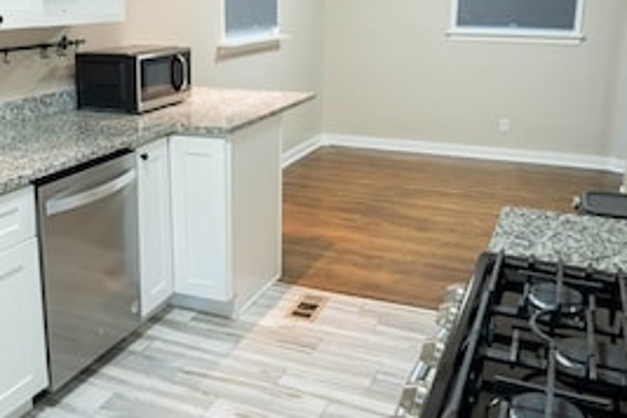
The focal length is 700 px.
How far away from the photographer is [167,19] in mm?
4137

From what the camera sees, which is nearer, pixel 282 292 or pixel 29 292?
pixel 29 292

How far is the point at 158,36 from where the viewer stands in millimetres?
4054

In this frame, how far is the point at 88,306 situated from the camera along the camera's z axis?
264 cm

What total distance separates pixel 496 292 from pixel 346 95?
18.5 ft

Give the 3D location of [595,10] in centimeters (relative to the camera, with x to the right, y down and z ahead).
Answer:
(228, -166, 611)

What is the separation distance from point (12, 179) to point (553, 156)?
212 inches

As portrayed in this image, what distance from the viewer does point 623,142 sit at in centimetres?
628

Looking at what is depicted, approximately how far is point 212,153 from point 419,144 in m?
4.14

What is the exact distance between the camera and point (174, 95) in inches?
138

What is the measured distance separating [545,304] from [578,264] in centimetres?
30

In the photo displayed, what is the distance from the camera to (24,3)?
2.60 meters

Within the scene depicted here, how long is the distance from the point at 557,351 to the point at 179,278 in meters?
2.31

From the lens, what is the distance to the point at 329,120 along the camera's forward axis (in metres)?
7.07

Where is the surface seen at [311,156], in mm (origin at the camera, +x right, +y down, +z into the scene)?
(-52, -509, 6654)

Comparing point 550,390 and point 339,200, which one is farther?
point 339,200

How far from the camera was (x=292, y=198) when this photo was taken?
5339mm

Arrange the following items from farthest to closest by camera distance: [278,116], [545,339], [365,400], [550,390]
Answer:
1. [278,116]
2. [365,400]
3. [545,339]
4. [550,390]

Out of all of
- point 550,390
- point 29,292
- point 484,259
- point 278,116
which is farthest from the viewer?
point 278,116

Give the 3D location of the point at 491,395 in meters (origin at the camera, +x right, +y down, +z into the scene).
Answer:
(0.25, 0.27, 1.10)

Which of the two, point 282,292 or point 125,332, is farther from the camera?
point 282,292

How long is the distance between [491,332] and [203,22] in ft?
12.2

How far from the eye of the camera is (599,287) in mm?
1449
